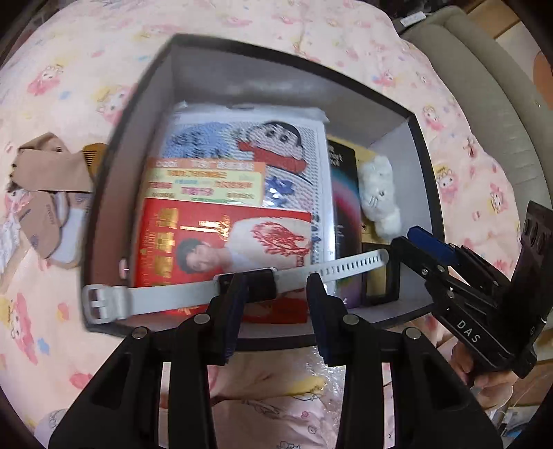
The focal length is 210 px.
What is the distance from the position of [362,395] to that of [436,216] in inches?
9.40

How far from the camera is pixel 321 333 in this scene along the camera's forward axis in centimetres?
7.6

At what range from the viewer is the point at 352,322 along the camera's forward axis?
74mm

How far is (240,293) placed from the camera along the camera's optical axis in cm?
10.1

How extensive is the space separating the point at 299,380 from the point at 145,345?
20.2 cm

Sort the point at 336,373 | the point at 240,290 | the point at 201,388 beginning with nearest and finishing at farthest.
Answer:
1. the point at 201,388
2. the point at 240,290
3. the point at 336,373

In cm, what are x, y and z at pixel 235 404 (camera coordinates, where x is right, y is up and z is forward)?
(-4.1, -18.7, 16.2)

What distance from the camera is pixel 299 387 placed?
0.632 ft

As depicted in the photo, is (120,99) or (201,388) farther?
(120,99)

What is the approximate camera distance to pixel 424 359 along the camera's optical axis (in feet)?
0.167

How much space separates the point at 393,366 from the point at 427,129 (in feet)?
1.871

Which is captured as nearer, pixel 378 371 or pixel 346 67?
pixel 378 371

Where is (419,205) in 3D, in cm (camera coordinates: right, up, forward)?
(18.1, 2.6, 22.1)

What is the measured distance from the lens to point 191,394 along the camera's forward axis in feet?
0.141

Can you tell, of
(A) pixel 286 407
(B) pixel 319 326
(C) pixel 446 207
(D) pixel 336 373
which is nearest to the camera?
(B) pixel 319 326

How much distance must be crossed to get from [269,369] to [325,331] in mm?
162

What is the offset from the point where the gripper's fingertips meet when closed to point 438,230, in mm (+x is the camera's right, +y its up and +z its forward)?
(193, 29, 65)

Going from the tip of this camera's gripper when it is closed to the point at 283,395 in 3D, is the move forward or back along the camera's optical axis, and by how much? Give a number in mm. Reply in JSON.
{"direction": "forward", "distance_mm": 54}

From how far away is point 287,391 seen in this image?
18.7 cm

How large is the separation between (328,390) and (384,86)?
0.669 m

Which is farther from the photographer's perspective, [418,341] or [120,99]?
[120,99]

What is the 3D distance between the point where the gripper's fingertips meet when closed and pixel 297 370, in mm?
145

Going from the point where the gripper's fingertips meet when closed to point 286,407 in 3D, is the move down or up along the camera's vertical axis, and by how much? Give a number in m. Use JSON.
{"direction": "down", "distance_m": 0.172}

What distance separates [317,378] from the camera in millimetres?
201

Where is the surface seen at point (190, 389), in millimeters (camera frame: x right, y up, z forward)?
(-24, -47, 45)

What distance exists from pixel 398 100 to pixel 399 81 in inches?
4.05

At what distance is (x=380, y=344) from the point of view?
0.065m
